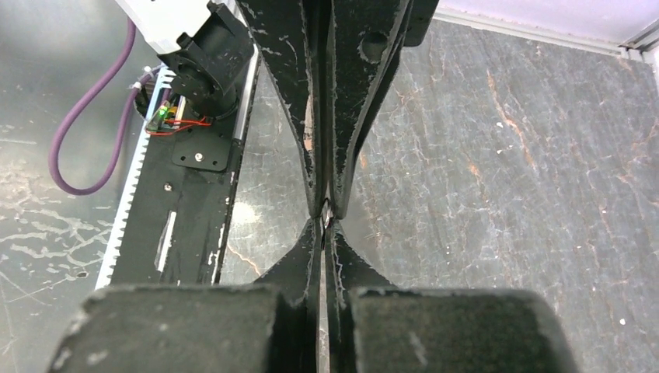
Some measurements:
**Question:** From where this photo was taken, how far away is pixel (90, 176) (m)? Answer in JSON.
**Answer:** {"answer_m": 0.408}

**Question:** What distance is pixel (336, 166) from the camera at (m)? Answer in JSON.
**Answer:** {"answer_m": 0.128}

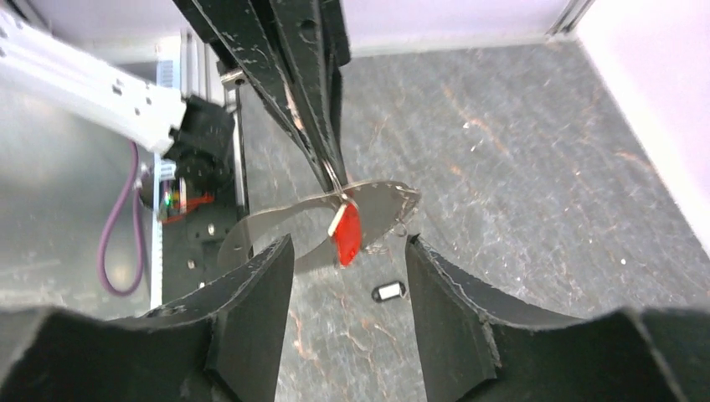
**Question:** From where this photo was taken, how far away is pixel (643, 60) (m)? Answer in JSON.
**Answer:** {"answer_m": 0.660}

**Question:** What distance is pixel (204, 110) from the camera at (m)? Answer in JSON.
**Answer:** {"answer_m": 0.426}

